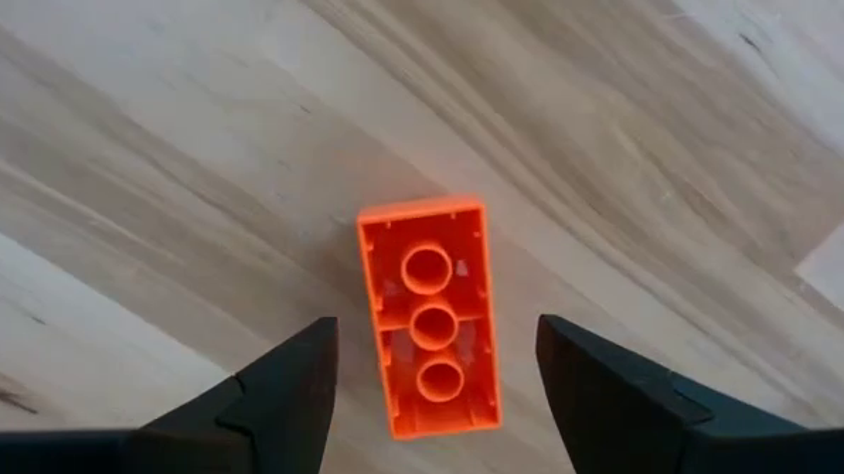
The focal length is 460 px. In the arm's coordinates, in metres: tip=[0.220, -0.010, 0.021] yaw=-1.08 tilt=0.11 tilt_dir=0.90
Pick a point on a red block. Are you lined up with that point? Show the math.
Red block: pixel (429, 319)
Spot straight below the gripper: (440, 313)
Gap right in the picture: about -0.003 m
Gap up in the picture: about -0.003 m
Picture right, in the arm's axes = (cos(yaw), sin(yaw)) = (cos(-1.08), sin(-1.08)) = (0.471, -0.882)
Picture up, in the arm's axes = (-sin(yaw), cos(yaw)) = (0.882, 0.471)
Move = gap right * picture right + gap up * picture up = -0.003 * (0.471, -0.882) + (-0.003) * (0.882, 0.471) = (-0.004, 0.001) m
Target = tip + move = (0.220, -0.010) + (-0.004, 0.001) = (0.216, -0.009) m
Distance to move = sqrt((-0.004)^2 + 0.001^2) = 0.004 m
Lined up (within 0.02 m)? 0.004 < 0.02, so yes
